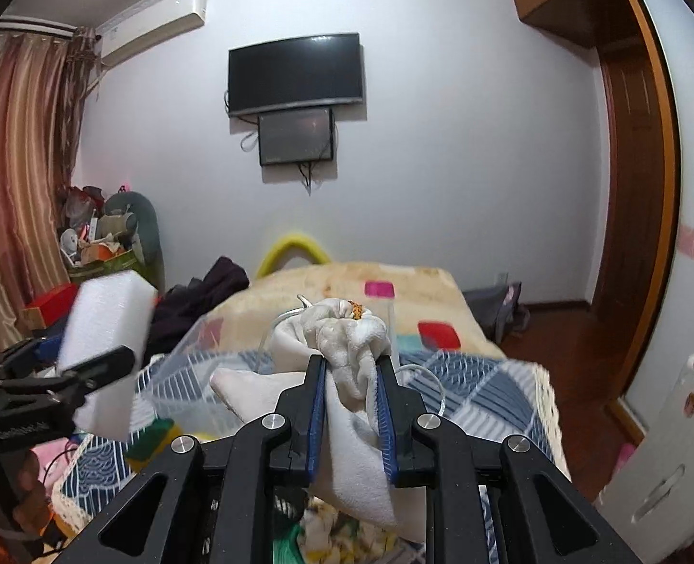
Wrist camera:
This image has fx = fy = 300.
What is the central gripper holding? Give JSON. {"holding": "bunched white cloth item"}
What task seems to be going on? A gripper seems to be picking up and moving a soft cloth item near a clear plastic bin.
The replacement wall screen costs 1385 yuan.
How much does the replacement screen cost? The replacement wall screen costs 1385 yuan.
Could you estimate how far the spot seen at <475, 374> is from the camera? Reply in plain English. About 0.3 meters.
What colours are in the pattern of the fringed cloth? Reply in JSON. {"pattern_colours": ["blue", "white"]}
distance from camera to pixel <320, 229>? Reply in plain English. Looks like 1.6 meters.
